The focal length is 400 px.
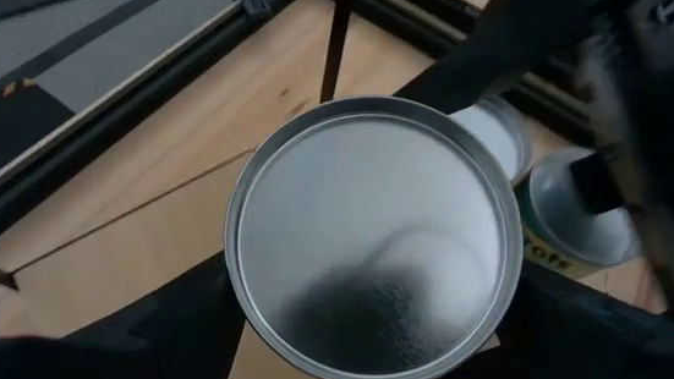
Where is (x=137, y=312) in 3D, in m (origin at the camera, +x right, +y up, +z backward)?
(-0.034, -0.021, -0.066)

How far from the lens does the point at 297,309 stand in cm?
8.9

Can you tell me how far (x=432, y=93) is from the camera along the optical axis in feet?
0.42

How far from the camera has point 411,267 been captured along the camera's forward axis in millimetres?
92

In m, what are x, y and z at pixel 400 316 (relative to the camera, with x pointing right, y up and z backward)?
(0.014, -0.028, -0.088)

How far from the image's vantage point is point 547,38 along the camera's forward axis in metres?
0.12

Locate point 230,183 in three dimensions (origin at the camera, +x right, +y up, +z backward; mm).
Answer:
(-64, 3, -239)

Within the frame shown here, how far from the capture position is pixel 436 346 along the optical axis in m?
0.09

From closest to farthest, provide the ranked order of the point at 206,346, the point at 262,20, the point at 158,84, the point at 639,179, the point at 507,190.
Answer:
the point at 206,346 → the point at 507,190 → the point at 639,179 → the point at 158,84 → the point at 262,20

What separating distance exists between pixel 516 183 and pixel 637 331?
0.16m

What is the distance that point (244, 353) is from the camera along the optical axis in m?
0.20

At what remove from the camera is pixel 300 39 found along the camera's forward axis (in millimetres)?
367

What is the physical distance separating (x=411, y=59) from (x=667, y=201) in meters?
0.29

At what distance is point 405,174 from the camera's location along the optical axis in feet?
0.33

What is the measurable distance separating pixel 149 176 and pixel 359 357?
245mm

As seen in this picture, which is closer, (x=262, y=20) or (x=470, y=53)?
(x=470, y=53)

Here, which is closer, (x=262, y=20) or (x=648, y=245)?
(x=648, y=245)

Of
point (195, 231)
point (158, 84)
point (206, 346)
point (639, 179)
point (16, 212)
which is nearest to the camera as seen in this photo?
point (206, 346)

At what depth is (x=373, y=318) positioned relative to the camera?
0.289ft

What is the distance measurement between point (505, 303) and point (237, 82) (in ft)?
0.98

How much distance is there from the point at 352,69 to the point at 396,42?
0.06 metres

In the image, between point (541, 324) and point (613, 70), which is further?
point (613, 70)

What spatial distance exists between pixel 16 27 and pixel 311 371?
1.50 m
